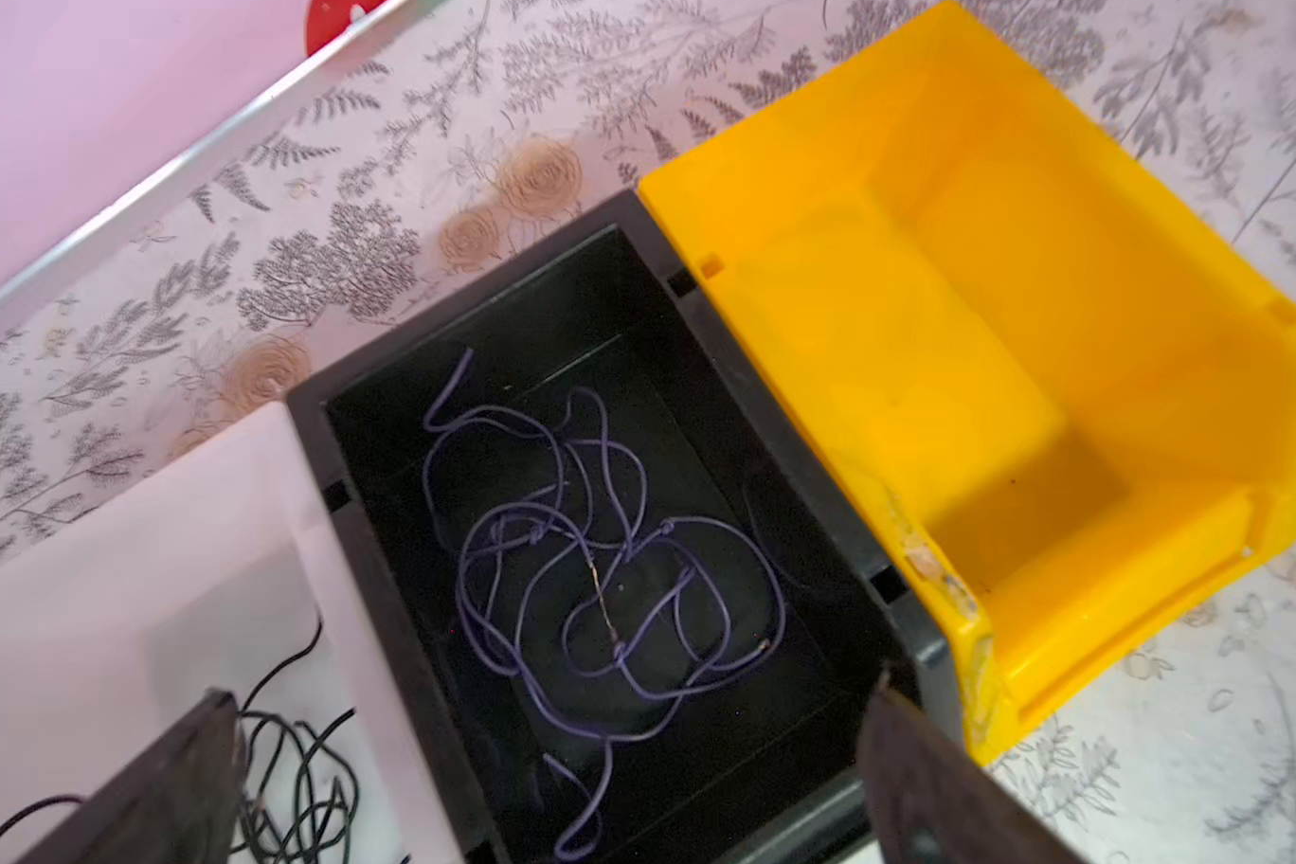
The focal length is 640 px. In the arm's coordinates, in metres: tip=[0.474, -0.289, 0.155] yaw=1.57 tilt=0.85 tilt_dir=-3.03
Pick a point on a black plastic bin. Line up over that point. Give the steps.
Black plastic bin: pixel (693, 801)
Going straight down, the gripper lands at: (611, 664)
Error right in the image ≈ 0.025 m
Error up in the image ≈ -0.037 m
Image right, in the arm's axes = (cos(yaw), sin(yaw)) = (cos(1.57), sin(1.57)) = (0.001, 1.000)
Image up, in the arm's axes = (-sin(yaw), cos(yaw)) = (-1.000, 0.001)
Move = error right * image right + error up * image up = 0.025 * (0.001, 1.000) + (-0.037) * (-1.000, 0.001) = (0.037, 0.025) m
New position = tip + move = (0.474, -0.289) + (0.037, 0.025) = (0.511, -0.264) m
Distance to move = sqrt(0.037^2 + 0.025^2) = 0.045 m
Already lined up (within 0.02 m)? 0.045 >= 0.02, so no
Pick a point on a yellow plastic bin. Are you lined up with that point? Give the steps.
Yellow plastic bin: pixel (1048, 379)
Going straight down, the gripper lands at: (611, 664)
Error right in the image ≈ 0.154 m
Error up in the image ≈ 0.084 m
Image right, in the arm's axes = (cos(yaw), sin(yaw)) = (cos(1.57), sin(1.57)) = (0.001, 1.000)
Image up, in the arm's axes = (-sin(yaw), cos(yaw)) = (-1.000, 0.001)
Move = error right * image right + error up * image up = 0.154 * (0.001, 1.000) + 0.084 * (-1.000, 0.001) = (-0.084, 0.154) m
New position = tip + move = (0.474, -0.289) + (-0.084, 0.154) = (0.390, -0.135) m
Distance to move = sqrt((-0.084)^2 + 0.154^2) = 0.175 m
Lined up (within 0.02 m)? 0.175 >= 0.02, so no
